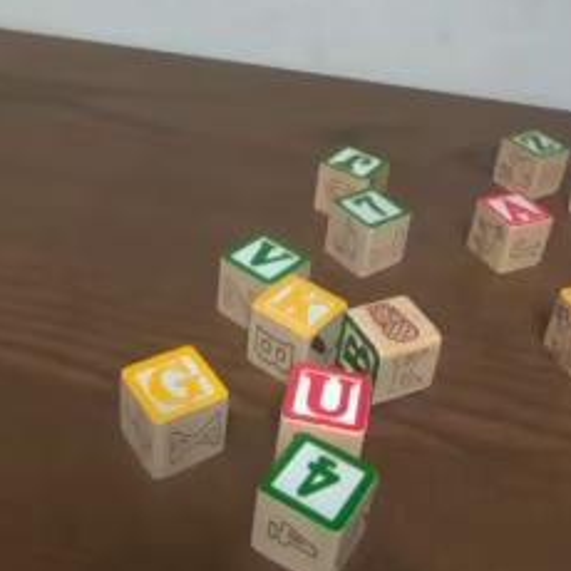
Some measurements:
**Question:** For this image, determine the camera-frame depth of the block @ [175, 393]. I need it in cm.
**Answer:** 29cm

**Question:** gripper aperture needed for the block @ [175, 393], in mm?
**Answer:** 41mm

